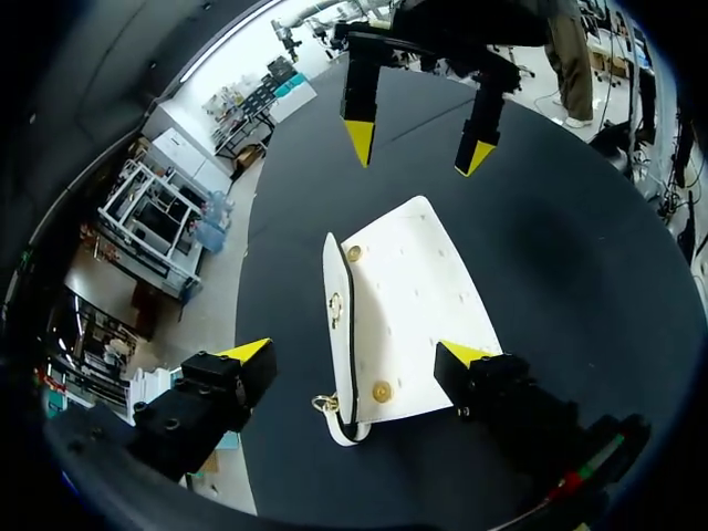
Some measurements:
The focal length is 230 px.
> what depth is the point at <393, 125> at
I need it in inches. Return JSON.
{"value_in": 18.2}
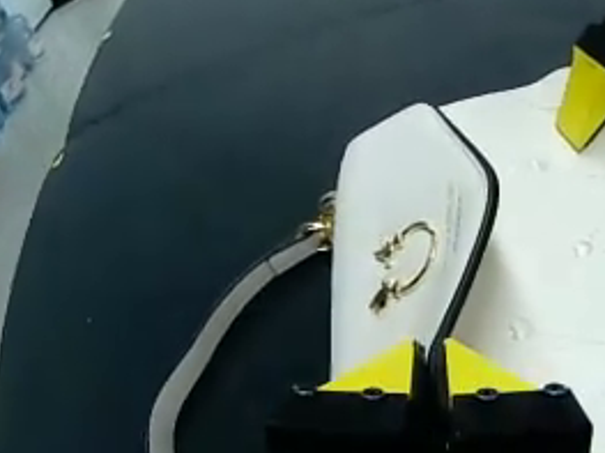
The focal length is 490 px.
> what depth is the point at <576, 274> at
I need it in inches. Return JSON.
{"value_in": 5.8}
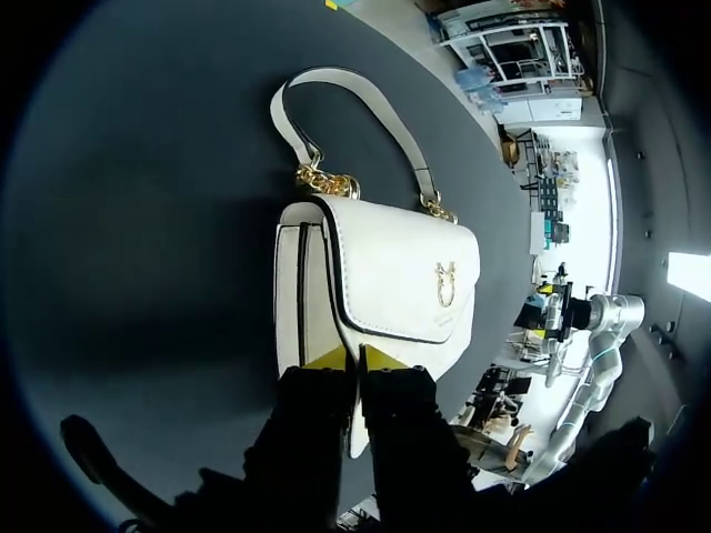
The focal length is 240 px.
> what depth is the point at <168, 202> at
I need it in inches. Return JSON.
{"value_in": 3.5}
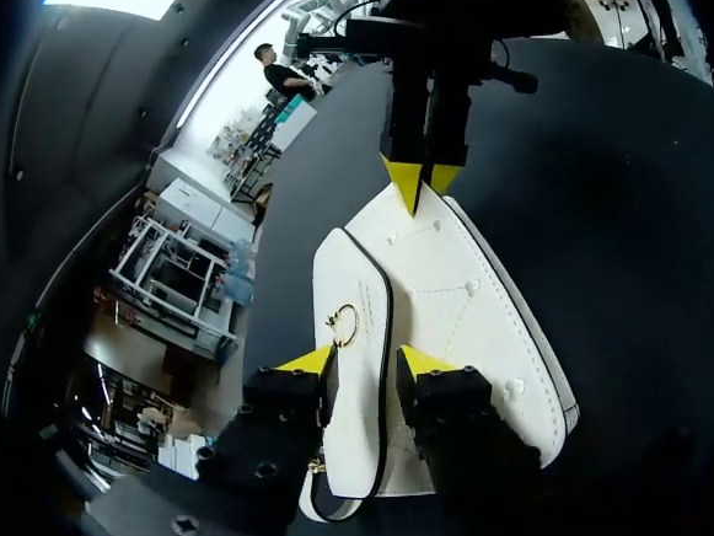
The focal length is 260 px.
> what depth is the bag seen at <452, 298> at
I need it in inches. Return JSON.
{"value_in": 4.3}
